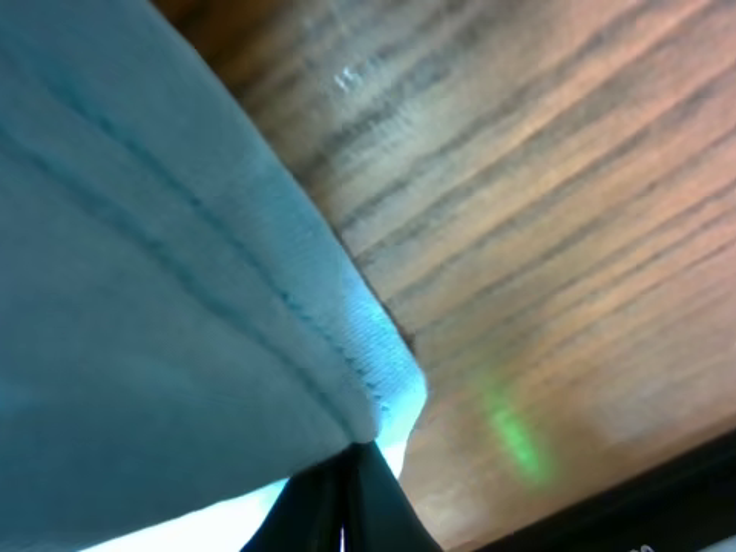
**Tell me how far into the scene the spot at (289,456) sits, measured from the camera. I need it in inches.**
Approximately 3.7 in.

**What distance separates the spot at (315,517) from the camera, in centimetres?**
Approximately 6.1 cm.

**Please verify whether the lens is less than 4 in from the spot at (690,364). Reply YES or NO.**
NO.

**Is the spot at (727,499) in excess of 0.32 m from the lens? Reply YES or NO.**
NO.

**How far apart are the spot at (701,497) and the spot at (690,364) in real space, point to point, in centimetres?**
My estimate is 8.4 cm.

